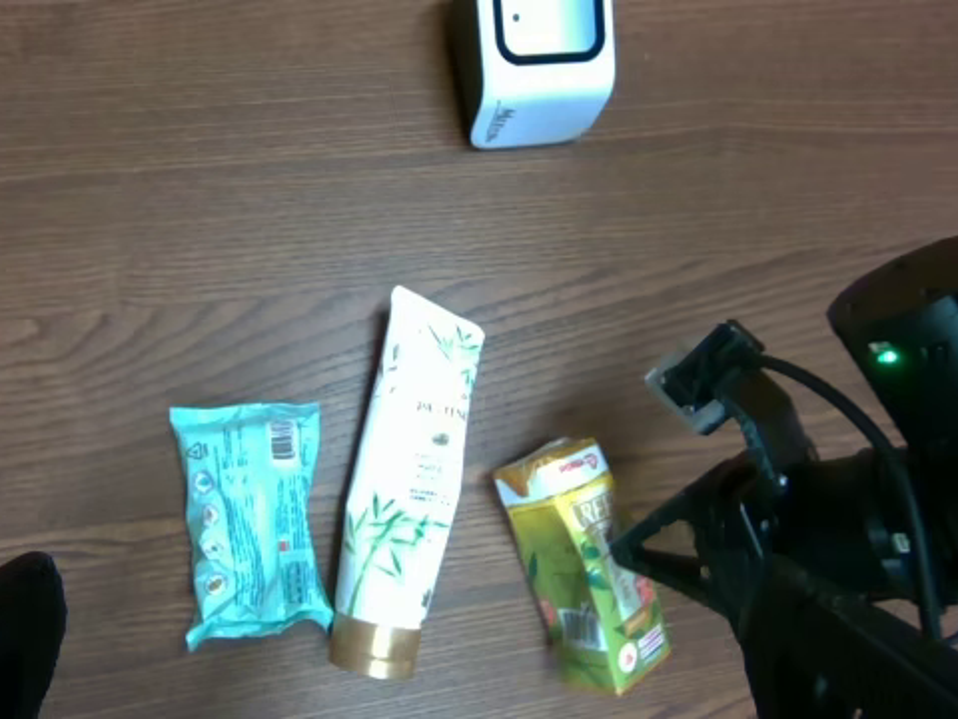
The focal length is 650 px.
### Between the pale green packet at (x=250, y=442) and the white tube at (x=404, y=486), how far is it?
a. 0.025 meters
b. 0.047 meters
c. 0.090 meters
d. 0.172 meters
c

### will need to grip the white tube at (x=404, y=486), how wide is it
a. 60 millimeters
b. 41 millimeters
a

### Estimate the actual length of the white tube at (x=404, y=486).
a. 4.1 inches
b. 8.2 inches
b

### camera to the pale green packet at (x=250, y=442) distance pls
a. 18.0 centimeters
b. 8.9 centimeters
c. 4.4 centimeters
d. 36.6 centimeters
d

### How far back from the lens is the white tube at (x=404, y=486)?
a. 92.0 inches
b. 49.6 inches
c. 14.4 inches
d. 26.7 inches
c

